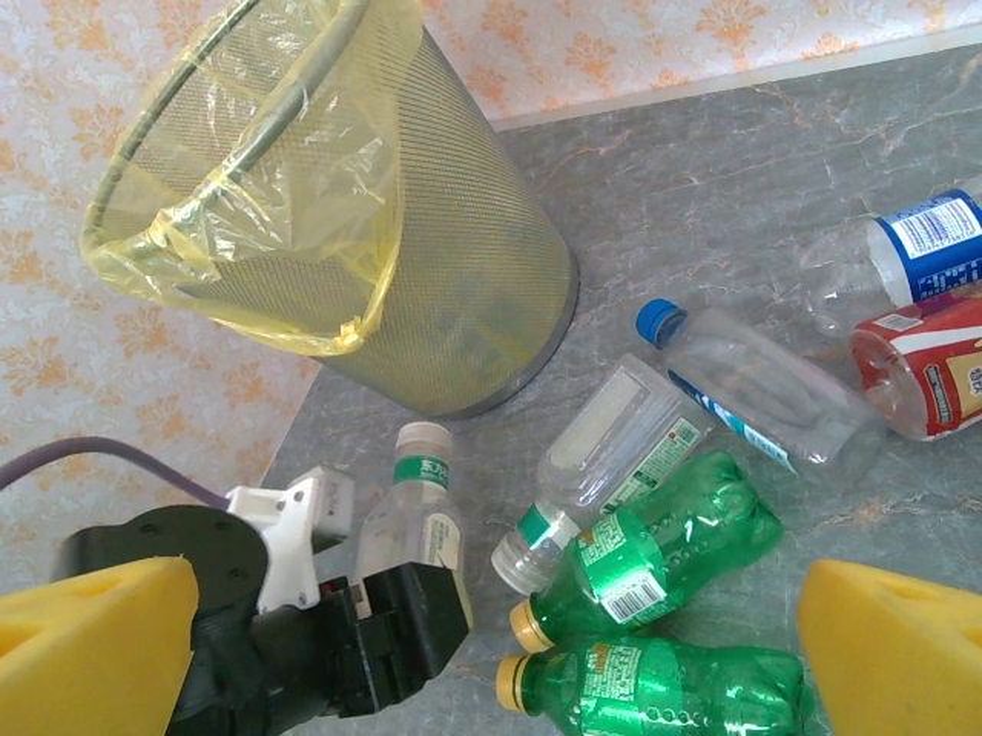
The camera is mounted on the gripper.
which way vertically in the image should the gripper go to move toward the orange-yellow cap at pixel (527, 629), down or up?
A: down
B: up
A: down

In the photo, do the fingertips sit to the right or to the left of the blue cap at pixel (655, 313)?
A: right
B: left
B: left

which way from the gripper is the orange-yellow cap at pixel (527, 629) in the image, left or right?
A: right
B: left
A: right

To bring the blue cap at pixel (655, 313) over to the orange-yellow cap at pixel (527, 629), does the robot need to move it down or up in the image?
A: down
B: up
A: down

